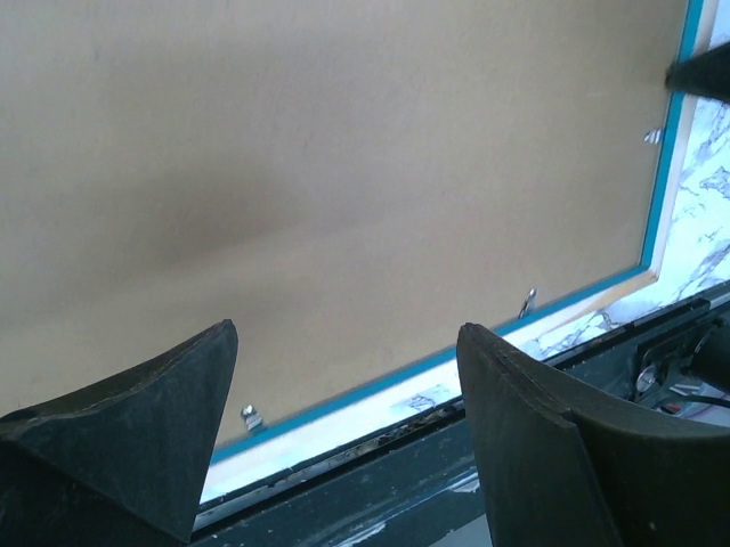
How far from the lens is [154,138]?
6.84 inches

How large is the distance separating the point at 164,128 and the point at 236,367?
119 millimetres

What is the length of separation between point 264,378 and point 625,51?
28.6 centimetres

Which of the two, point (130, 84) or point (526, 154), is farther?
point (526, 154)

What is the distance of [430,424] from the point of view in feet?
1.053

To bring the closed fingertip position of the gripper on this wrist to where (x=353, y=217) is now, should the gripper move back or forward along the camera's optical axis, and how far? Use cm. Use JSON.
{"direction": "forward", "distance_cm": 7.7}

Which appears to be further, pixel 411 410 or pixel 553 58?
pixel 411 410

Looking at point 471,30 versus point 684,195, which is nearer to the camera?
point 471,30

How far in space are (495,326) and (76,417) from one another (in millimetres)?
273

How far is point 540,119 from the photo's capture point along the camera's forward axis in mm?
257

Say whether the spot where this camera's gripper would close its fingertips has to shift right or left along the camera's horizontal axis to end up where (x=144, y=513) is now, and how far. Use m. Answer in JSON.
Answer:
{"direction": "left", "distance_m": 0.038}

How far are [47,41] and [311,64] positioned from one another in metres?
0.094

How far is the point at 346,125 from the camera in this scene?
0.205 metres

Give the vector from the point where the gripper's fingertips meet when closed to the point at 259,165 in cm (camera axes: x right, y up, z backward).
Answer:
(-4.1, 6.8, -4.6)

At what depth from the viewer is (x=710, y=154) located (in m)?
0.347

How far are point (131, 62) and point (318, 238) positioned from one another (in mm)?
105

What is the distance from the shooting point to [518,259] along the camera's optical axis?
0.294m

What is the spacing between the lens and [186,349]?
0.115 m

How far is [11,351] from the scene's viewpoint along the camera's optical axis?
0.589 feet

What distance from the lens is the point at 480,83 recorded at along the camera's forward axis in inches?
9.05

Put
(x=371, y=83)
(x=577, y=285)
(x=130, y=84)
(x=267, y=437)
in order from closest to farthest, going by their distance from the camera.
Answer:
(x=130, y=84), (x=371, y=83), (x=267, y=437), (x=577, y=285)

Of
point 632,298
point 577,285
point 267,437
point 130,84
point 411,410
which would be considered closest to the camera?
point 130,84

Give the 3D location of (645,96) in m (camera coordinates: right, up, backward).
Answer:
(0.181, 0.119, -0.288)

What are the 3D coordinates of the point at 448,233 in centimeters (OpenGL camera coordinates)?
(4.7, 2.7, -25.8)

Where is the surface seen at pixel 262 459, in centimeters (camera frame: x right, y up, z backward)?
(-6.2, -10.6, -26.1)

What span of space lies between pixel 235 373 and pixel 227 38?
155mm

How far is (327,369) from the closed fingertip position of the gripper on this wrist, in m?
0.114
